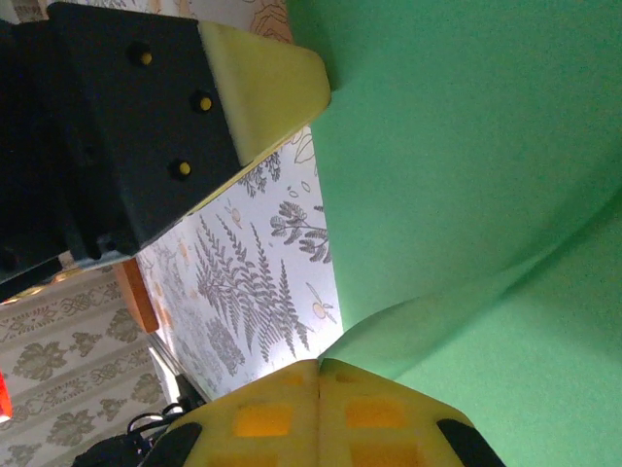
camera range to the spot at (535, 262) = 3.4 in
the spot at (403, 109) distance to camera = 4.0 in
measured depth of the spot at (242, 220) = 8.1 in
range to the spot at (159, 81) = 3.6 in
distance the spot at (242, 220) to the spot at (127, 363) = 24.7 in
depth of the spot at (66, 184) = 3.9 in
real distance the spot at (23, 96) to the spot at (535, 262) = 5.1 in
